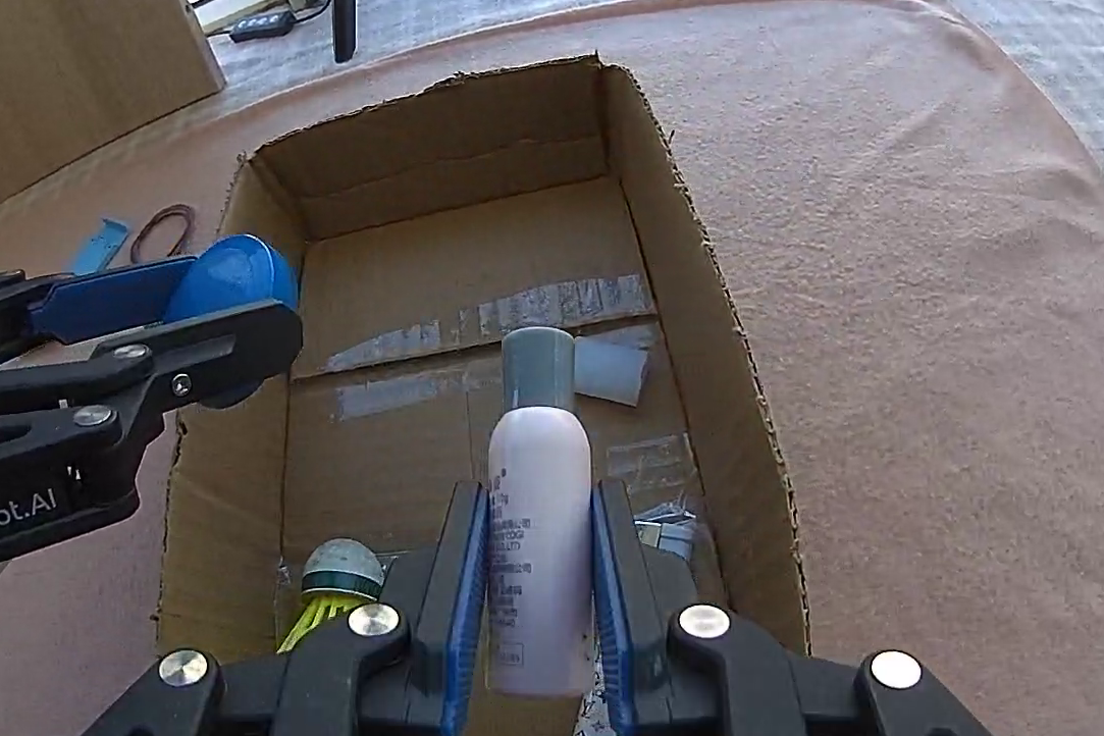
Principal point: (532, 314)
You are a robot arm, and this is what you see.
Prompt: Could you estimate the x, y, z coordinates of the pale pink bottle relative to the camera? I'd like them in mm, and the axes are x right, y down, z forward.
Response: 0, 30, 114

